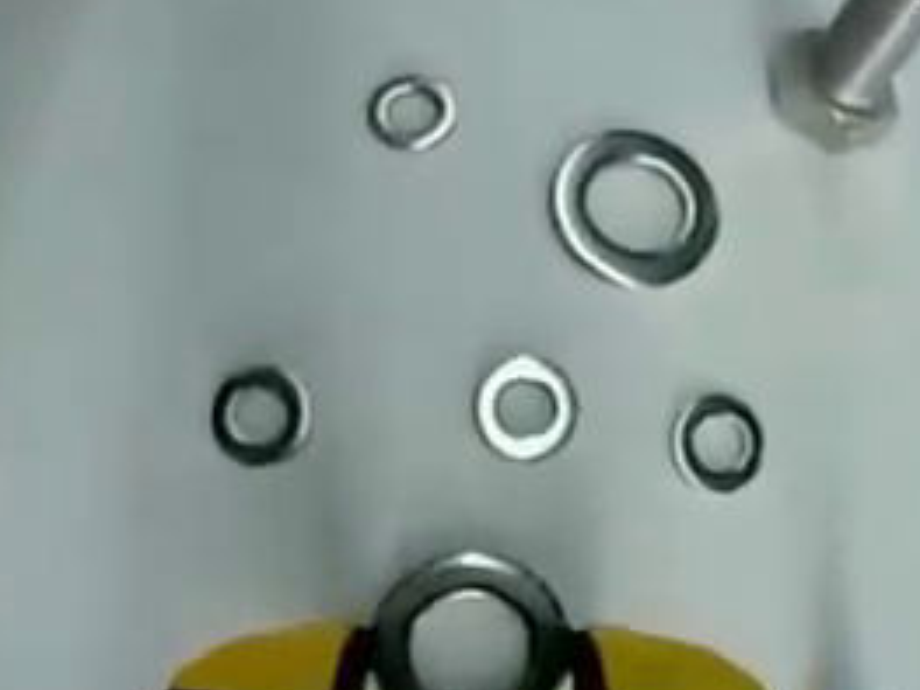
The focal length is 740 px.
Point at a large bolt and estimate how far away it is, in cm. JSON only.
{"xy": [830, 75], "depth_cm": 14.4}
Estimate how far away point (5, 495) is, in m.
0.128
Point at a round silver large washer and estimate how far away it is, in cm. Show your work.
Position in the image: (627, 267)
Edge pixels: (574, 149), (693, 268)
Size in the image = √((693 − 574)² + (268 − 149)²) = 168 px
Real size ≈ 3.5 cm
Distance = focal length × real size ÷ size in the image = 740 × 3.5 ÷ 168 = 15.4 cm
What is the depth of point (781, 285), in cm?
14.1
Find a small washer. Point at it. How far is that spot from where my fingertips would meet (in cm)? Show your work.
Where the fingertips would meet: at (451, 645), depth ≈ 12.5 cm
Small washer: at (526, 373), depth ≈ 13.5 cm
Ahead = object depth − fingertip depth = 13.5 − 12.5 = 1.0 cm
Right of the fingertips ≈ 1.4 cm
Down from the fingertips ≈ -4.9 cm
Straight-line distance = √(ahead² + right² + down²) = √(1.0² + 1.4² + (-4.9)²) = 5.2 cm
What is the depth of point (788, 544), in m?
0.123
